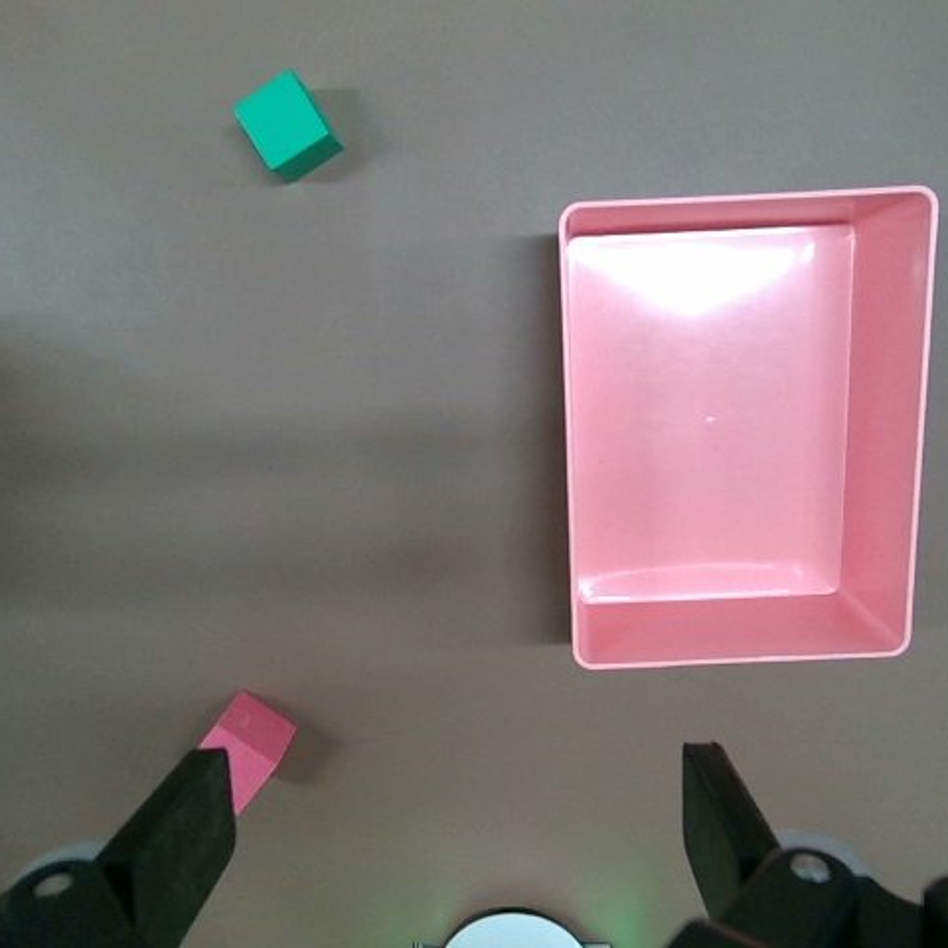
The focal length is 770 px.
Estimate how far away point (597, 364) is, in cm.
60.1
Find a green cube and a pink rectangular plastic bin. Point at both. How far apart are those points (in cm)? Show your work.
Green cube: pixel (287, 127), depth ≈ 51.9 cm
Pink rectangular plastic bin: pixel (747, 334), depth ≈ 59.2 cm
Offset in the image plane ≈ 36.0 cm
Depth offset = 59.2 - 51.9 = 7.3 cm
Total distance = √(offset in the image plane² + depth offset²) = √(36.0² + 7.3²) = 36.7 cm
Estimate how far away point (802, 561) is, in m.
0.633
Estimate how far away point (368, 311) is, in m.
0.596
